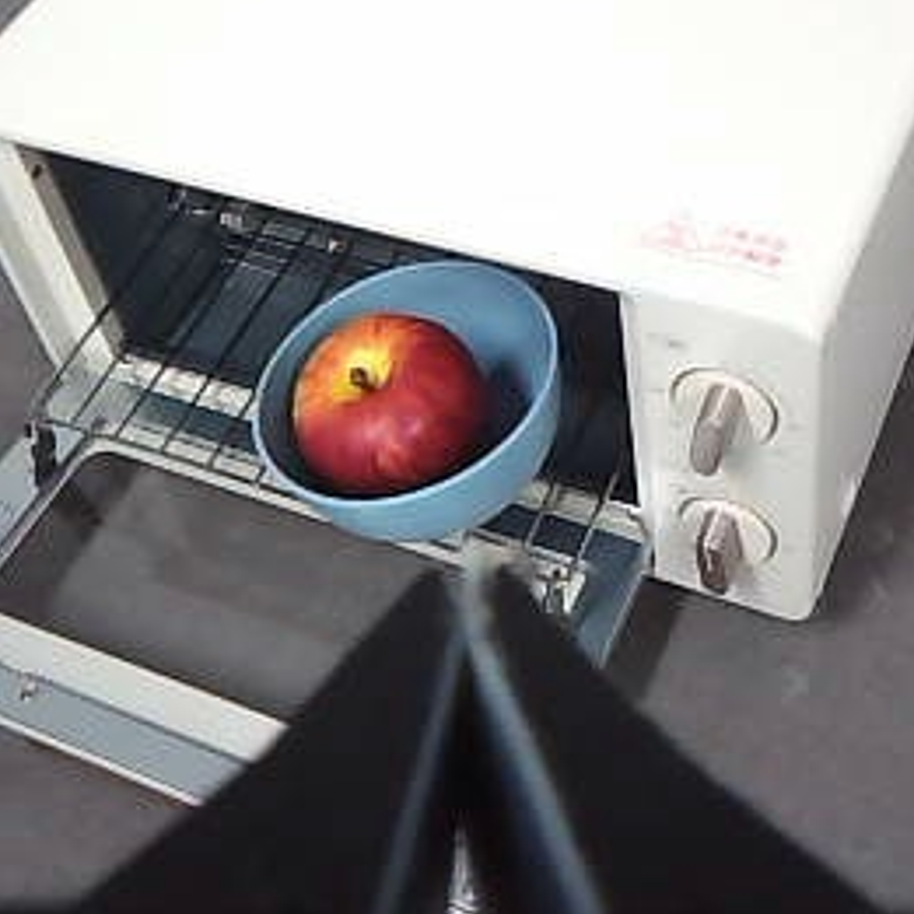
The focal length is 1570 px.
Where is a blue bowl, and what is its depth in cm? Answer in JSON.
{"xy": [481, 302], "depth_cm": 61.0}
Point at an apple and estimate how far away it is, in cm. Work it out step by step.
Pixel: (386, 407)
Edge pixels: (297, 432), (476, 372)
Apparent size = sqrt((476 - 297)**2 + (432 - 372)**2) = 189 px
Actual size ~ 6.9 cm
Depth = focal length * actual size / apparent size = 1570 * 6.9 / 189 = 57.3 cm
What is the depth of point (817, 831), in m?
0.59
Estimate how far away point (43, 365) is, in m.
0.80
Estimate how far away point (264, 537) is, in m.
0.71
